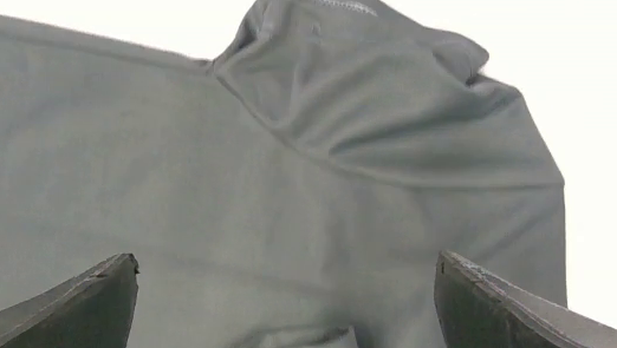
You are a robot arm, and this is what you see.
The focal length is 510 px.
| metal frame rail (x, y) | not in the image |
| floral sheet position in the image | not found |
| the shirt located at <286, 217> distance from viewpoint (centimetres) | 26.8 |
| pixel <610, 72> z distance from camera (centimetres) | 26.4 |
| nearer to lens (pixel <245, 1> / pixel <471, 328>) | pixel <471, 328> |
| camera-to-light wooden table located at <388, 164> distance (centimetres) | no light wooden table in this image |
